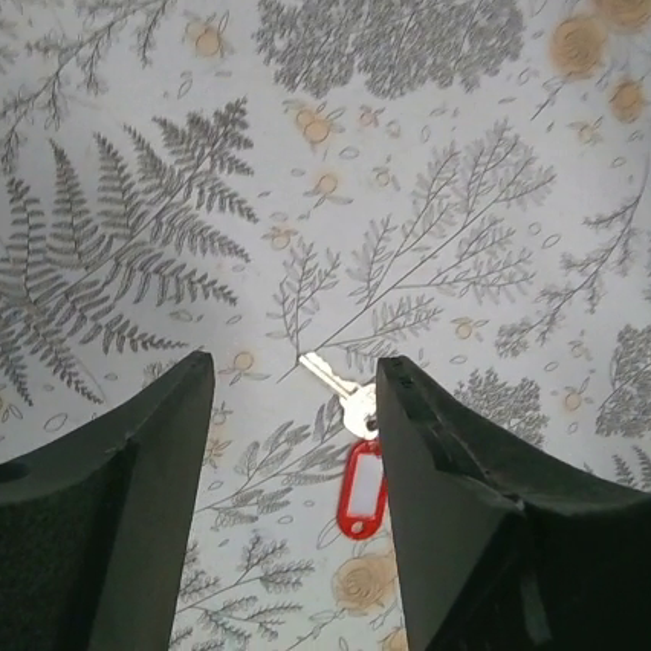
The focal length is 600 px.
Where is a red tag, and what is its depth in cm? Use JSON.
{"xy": [365, 486], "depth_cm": 28.1}
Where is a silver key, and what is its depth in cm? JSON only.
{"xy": [358, 398], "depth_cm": 27.8}
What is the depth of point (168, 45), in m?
0.253
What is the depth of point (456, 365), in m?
0.288
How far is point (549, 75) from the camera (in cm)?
29.1
